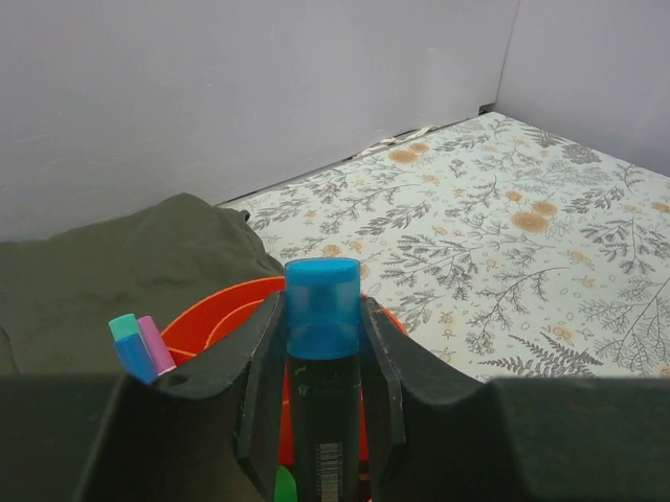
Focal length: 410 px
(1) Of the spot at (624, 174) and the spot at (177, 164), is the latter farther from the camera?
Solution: no
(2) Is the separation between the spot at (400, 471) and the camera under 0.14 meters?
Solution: yes
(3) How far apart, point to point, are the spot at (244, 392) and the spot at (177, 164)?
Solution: Best guess: 0.453 meters.
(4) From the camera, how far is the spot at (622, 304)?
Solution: Close to 0.372 meters.
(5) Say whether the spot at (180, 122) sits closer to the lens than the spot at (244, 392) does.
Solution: no
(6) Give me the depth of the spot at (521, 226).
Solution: Depth: 0.462 meters.
